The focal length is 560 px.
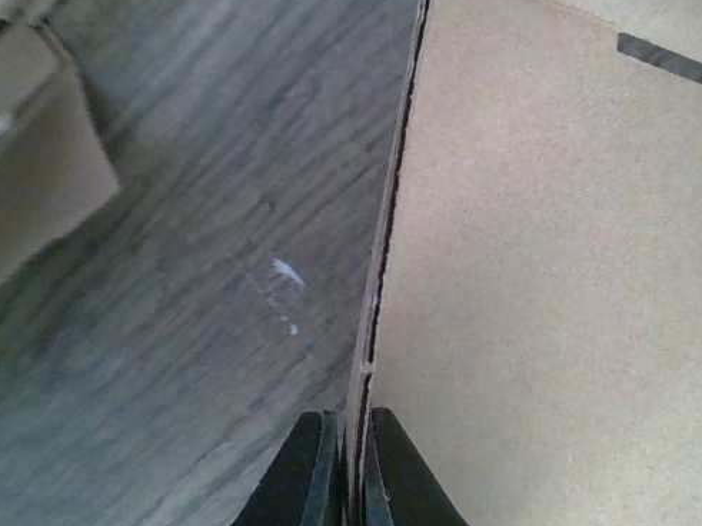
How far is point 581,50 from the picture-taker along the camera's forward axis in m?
0.149

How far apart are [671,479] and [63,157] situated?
19.4 centimetres

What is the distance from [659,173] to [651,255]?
0.87 inches

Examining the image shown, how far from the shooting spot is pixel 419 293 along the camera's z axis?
0.155 m

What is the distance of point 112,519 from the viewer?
0.621ft

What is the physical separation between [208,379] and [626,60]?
15.4 centimetres

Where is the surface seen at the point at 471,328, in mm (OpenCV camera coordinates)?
(33, 18, 157)

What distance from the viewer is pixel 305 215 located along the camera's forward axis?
16.9cm

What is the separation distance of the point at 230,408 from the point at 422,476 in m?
0.120

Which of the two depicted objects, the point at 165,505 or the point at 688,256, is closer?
the point at 688,256

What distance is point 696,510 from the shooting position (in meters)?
0.153

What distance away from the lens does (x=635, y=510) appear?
157mm

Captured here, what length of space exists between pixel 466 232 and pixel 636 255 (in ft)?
0.151

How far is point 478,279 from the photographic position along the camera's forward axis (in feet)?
0.512

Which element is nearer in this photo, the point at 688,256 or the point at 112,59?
the point at 688,256

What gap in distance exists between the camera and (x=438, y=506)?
0.062m

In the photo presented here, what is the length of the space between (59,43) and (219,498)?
0.522 feet

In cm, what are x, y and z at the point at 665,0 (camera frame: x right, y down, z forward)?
(8.5, -7.1, 14.8)

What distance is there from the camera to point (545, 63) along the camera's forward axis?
149 mm

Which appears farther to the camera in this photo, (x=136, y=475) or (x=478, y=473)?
(x=136, y=475)

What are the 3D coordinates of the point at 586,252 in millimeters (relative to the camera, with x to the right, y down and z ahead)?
(64, -3, 153)
